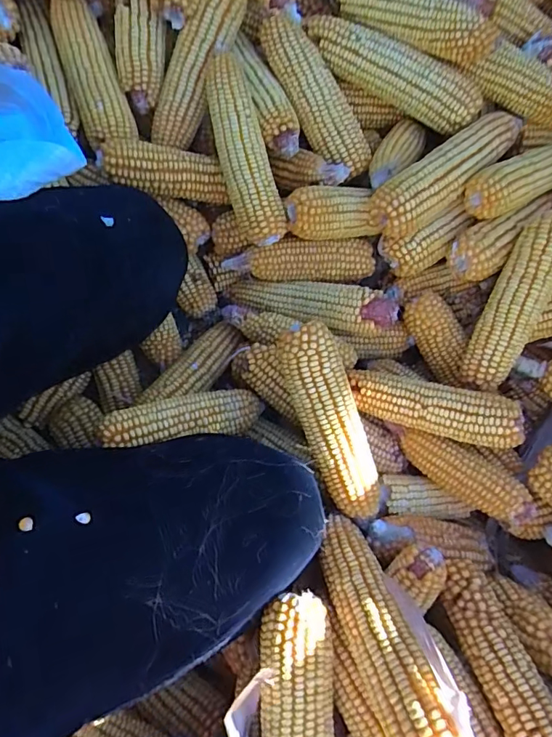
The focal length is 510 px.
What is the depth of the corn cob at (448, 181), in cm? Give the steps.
Edges: (376, 225), (521, 121)
Physical span ≈ 19.2 cm
Span in pixels = sqrt((521 - 376)^2 + (225 - 121)^2) = 178 px
Distance = focal length * physical span / span in pixels = 510 * 19.2 / 178 = 55.0 cm
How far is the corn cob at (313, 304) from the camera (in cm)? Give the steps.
Edges: (234, 284), (397, 321)
Physical span ≈ 19.1 cm
Span in pixels = sqrt((397 - 234)^2 + (321 - 284)^2) = 167 px
Distance = focal length * physical span / span in pixels = 510 * 19.1 / 167 = 58.3 cm
